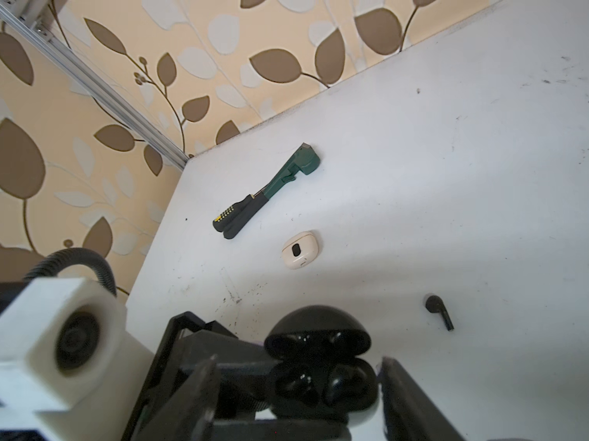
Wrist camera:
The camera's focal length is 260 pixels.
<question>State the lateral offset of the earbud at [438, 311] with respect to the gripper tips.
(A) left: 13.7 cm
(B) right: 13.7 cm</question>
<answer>B</answer>
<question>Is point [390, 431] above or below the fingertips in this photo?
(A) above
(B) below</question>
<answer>B</answer>
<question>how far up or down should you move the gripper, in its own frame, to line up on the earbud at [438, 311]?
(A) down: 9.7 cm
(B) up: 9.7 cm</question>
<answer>A</answer>
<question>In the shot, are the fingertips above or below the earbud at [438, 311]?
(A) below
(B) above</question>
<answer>A</answer>
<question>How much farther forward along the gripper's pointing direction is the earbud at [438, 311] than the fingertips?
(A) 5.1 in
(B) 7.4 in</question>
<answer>A</answer>
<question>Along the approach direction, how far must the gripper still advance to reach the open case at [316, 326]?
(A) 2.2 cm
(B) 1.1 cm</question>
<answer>A</answer>
